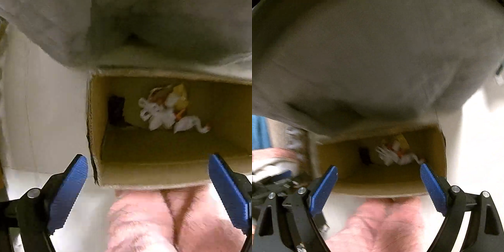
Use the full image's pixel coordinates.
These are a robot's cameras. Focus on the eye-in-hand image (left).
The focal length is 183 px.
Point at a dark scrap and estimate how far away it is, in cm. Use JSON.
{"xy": [116, 107], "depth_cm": 56.0}
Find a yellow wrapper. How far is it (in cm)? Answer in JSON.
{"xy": [182, 93], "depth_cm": 58.5}
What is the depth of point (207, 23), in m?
0.264
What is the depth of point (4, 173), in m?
0.552
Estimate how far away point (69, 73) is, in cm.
56.4
